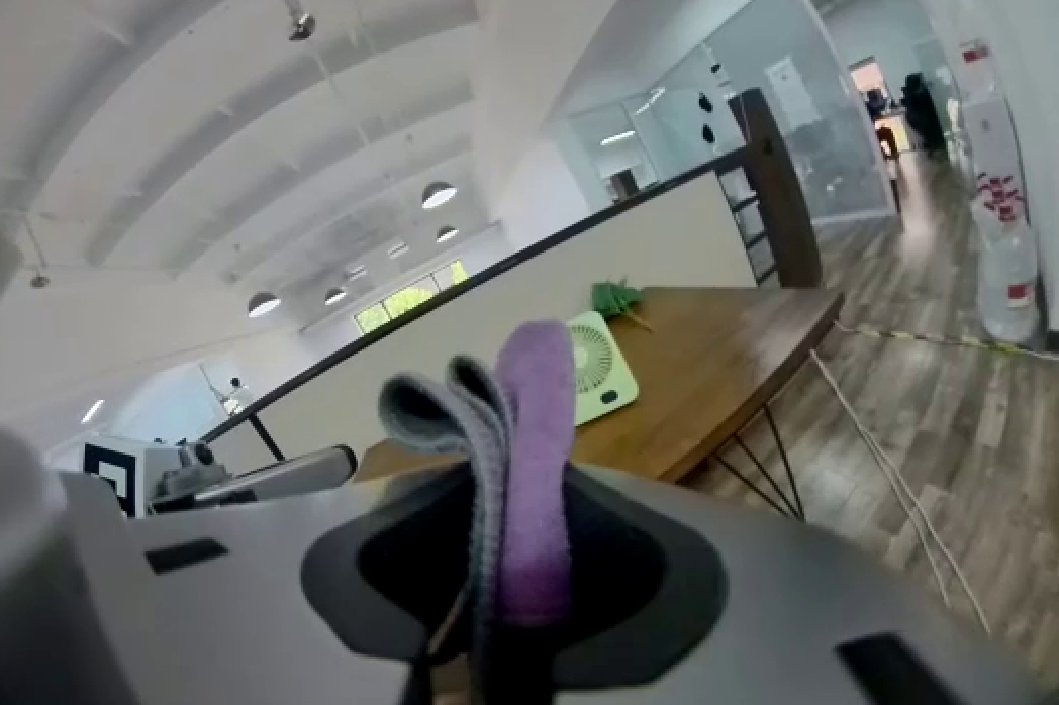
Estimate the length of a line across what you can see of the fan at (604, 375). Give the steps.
Physical span ≈ 15.8 cm
Edge pixels: (600, 315), (607, 414)
Apparent span = √((607 - 600)² + (414 - 315)²) = 99 px
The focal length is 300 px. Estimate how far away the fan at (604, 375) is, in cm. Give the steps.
Depth = focal length · physical span / apparent span = 300 · 15.8 / 99 = 47.9 cm
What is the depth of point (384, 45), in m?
2.336
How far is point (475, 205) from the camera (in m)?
5.586
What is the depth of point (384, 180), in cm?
431.8
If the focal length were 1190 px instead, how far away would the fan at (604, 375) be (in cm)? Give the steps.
Depth = focal length · physical span / apparent span = 1190 · 15.8 / 99 = 189.9 cm
